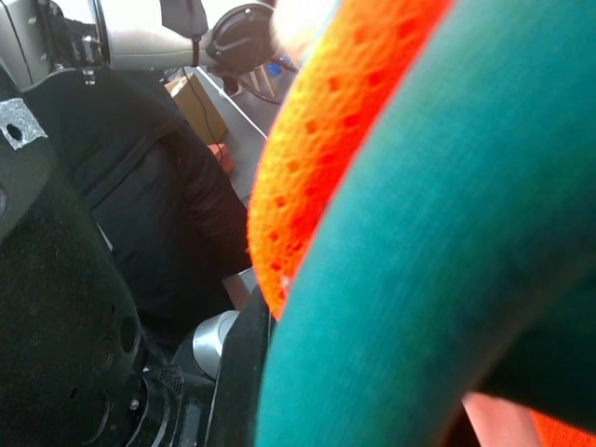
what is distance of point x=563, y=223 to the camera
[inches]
about 2 in
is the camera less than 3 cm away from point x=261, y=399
no
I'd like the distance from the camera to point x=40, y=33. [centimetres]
about 26 cm
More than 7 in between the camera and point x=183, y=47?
yes
